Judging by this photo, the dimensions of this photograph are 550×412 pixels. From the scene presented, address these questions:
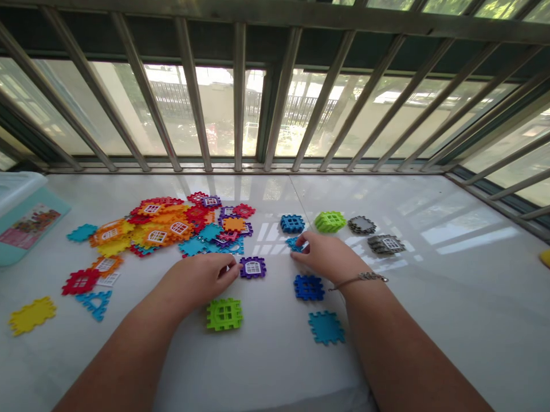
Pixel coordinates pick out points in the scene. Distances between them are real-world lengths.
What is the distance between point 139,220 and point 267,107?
1.659ft

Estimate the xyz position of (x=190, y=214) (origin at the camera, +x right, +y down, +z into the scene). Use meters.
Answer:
(-0.215, 0.030, 0.421)

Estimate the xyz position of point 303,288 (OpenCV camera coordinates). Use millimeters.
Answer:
(51, 205, 339)

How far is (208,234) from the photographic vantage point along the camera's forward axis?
38.8 cm

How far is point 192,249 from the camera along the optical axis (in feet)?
1.179

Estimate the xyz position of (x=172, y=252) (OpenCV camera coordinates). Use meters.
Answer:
(-0.219, 0.132, 0.347)

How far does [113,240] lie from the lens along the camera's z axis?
325 mm

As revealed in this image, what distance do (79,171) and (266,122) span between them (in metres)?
0.623

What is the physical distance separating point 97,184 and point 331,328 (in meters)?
0.778

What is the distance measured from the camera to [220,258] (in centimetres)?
27.5

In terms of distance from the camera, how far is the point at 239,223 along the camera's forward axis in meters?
0.418

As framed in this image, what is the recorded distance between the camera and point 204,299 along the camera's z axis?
0.784 feet

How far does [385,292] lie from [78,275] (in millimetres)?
515

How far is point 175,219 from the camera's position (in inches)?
14.89

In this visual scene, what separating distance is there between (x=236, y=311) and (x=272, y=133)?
54.4 centimetres

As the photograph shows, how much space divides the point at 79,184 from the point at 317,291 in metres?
0.769

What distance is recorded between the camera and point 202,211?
444mm

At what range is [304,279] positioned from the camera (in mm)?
352
